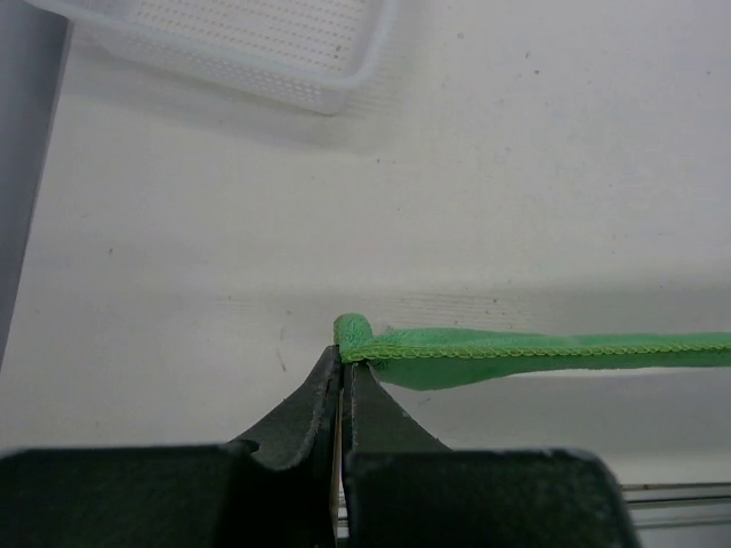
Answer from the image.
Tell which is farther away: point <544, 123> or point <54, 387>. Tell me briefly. Of the pair point <544, 123> and point <54, 387>, the one farther out is point <544, 123>.
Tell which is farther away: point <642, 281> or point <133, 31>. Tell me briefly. Of the pair point <642, 281> and point <133, 31>, the one farther out is point <642, 281>.
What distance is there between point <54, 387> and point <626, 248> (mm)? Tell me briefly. In the real scene, point <54, 387> and point <626, 248> are separated by 618 millimeters, point to point.
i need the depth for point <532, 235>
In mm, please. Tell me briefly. Seen from the camera, point <532, 235> lies at a depth of 506 millimeters.
